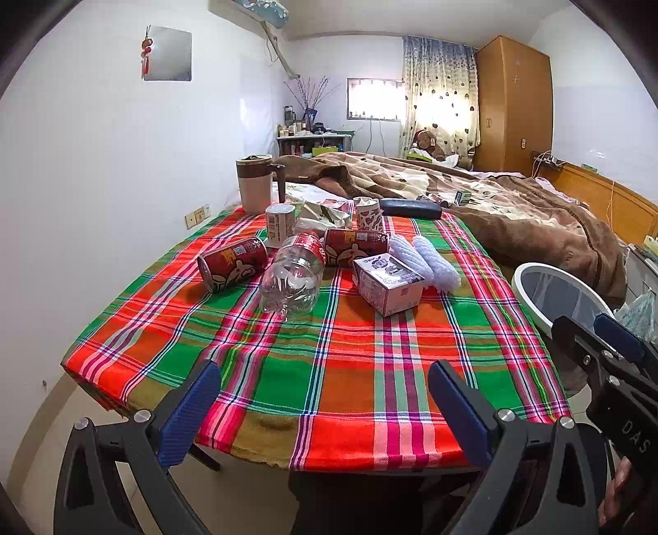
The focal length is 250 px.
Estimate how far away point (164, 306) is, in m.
0.27
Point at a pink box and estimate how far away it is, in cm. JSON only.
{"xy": [387, 283], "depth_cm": 24.5}
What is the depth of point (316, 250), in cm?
28.1
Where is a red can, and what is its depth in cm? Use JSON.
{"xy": [225, 266], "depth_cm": 28.5}
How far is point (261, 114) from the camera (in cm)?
183.0
